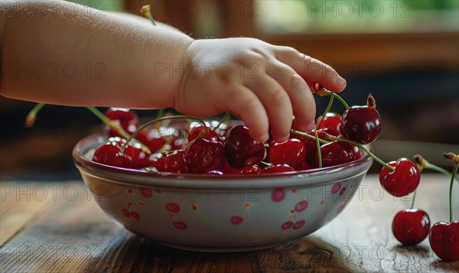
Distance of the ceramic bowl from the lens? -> 54.1 cm
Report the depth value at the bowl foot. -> 56.8 cm
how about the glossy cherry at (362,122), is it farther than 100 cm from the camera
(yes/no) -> no
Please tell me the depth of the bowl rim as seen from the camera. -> 53.0 cm
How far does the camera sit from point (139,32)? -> 57.6 cm
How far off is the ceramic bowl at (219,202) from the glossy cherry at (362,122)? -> 10.9 cm
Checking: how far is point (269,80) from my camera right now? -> 53.2 cm
